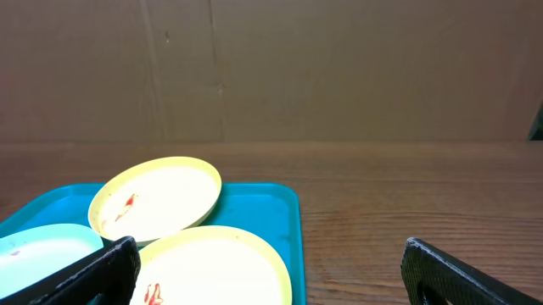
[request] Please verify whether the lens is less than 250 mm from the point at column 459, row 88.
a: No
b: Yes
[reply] a
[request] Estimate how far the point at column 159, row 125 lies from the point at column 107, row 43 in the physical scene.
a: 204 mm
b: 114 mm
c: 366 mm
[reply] a
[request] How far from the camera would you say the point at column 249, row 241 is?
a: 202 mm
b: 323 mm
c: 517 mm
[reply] b
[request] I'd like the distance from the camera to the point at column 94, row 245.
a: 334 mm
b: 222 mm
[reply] a
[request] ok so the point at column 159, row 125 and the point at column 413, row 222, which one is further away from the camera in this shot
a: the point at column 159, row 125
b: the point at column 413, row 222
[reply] a
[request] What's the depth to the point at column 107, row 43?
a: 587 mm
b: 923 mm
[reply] a
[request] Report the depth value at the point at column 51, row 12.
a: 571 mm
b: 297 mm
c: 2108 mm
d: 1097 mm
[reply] a
